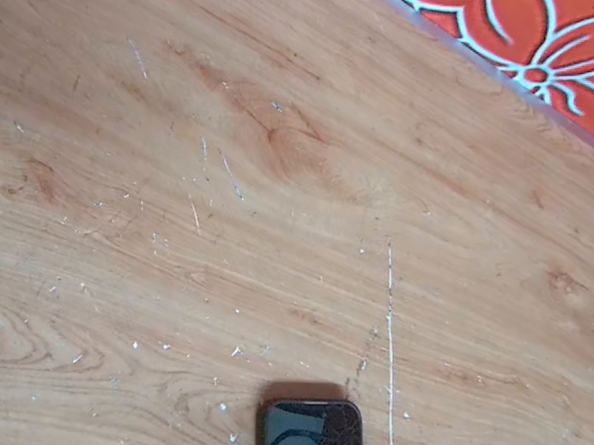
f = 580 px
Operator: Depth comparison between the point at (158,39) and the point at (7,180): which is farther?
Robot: point at (158,39)
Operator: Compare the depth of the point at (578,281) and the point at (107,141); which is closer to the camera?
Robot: point at (107,141)
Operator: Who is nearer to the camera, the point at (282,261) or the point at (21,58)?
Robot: point at (21,58)
